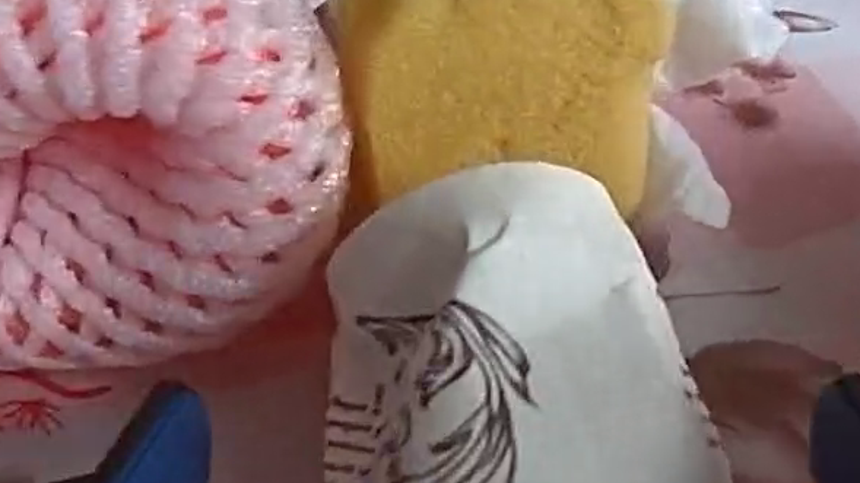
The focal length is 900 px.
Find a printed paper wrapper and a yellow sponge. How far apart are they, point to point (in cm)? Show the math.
Printed paper wrapper: at (527, 464), depth ~ 9.4 cm
Yellow sponge: at (511, 50), depth ~ 13.5 cm
Difference across the image ~ 5.0 cm
Depth difference = 13.5 - 9.4 = 4.1 cm
Distance = sqrt(difference across the image**2 + depth difference**2) = sqrt(5.0**2 + 4.1**2) = 6.5 cm
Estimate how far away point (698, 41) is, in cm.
17.3
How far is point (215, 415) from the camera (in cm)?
14.9
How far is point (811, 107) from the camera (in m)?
0.23
